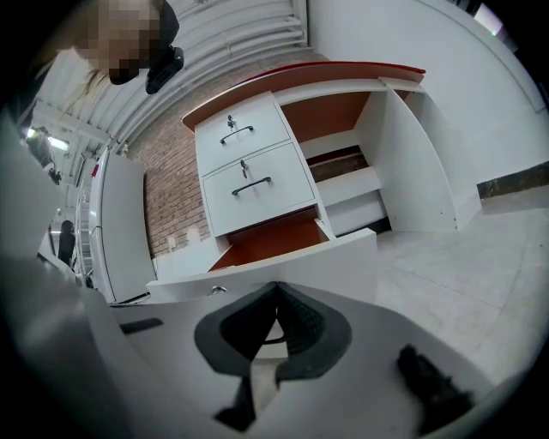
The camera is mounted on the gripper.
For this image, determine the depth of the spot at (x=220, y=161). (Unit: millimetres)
~364 millimetres
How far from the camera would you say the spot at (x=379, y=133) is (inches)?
~19.6 inches
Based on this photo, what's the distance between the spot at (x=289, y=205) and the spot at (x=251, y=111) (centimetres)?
~35.6 centimetres
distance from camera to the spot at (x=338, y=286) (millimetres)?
~103 millimetres
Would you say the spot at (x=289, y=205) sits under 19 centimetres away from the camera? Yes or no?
no
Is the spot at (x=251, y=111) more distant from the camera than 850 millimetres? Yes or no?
no
